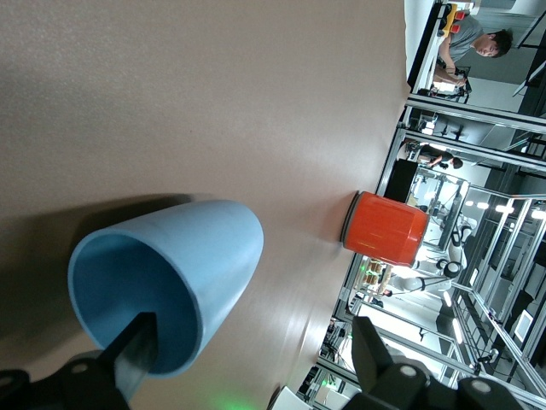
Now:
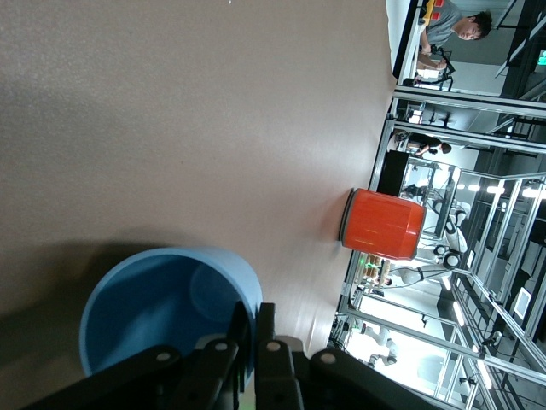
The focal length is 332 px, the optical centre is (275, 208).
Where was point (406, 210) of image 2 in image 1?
[409, 216]
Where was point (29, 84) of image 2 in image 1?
[59, 32]
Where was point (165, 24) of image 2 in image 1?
out of view
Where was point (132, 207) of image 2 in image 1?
[141, 166]
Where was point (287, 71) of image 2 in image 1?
[300, 61]
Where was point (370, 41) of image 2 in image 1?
[386, 45]
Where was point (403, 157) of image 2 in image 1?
[412, 167]
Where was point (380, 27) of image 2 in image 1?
[397, 33]
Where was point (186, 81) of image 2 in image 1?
[201, 54]
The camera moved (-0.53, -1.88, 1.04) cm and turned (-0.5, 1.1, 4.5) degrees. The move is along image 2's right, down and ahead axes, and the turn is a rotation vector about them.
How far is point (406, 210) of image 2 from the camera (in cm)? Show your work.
Match in image 1: (409, 216)
Lens distortion: small
With the camera's turn undone = (409, 216) rotated by (0.5, -1.1, -4.5) degrees = (402, 203)
Disparity in y = 203 − 210 = -7 px, too small to triangulate
Estimated depth ≈ 85.7 cm
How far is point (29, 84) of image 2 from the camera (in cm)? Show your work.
Match in image 1: (59, 32)
Lens distortion: small
With the camera's turn undone = (59, 32) rotated by (0.5, -1.1, -4.5) degrees = (35, 44)
Disparity in y = 44 − 84 = -40 px
Pixels from centre = 44 − 208 = -164 px
Depth = (focal length × move down − pixels from centre × move ahead) / disparity = (332 × (-1.88) − (-164) × 1.04) / (-40) = (-624.16 − (-170.56)) / (-40) = -453.6 / (-40) = 11.3 cm
